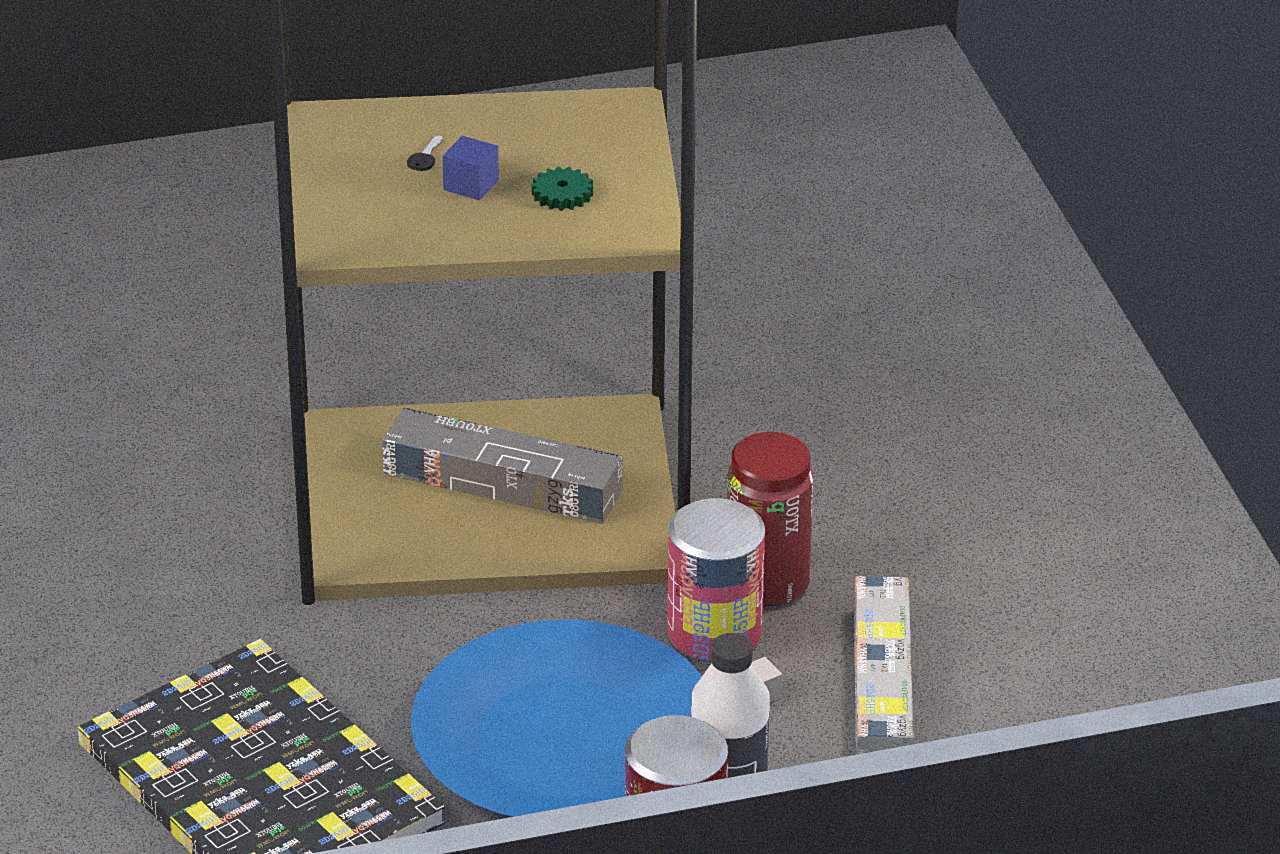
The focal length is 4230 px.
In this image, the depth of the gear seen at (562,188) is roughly 3.22 m.
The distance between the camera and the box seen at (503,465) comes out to 3.40 m.
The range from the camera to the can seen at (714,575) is 3.22 m.
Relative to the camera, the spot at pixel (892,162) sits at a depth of 3.84 m.
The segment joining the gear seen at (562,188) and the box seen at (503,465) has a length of 0.28 m.
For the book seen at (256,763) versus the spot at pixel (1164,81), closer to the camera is the book seen at (256,763).
